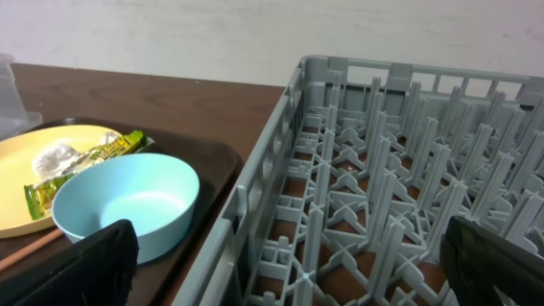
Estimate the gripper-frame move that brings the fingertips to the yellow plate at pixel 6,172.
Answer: left by 32.7 cm, down by 12.2 cm, forward by 23.5 cm
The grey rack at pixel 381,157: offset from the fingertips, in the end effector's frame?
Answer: right by 9.2 cm, down by 7.5 cm, forward by 19.0 cm
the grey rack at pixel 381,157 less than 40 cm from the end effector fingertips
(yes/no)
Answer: yes
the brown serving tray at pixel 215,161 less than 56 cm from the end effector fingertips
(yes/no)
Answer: yes
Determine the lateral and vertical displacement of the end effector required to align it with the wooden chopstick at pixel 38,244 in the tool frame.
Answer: left by 22.0 cm, down by 13.5 cm
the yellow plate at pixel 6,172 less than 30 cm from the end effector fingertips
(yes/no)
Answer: no
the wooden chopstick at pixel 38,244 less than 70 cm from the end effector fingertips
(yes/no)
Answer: yes
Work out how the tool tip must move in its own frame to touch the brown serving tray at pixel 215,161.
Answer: left by 9.0 cm, down by 13.1 cm, forward by 27.8 cm
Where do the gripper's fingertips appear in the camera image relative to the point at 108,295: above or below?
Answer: above
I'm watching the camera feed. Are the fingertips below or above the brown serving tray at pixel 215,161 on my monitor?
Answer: below
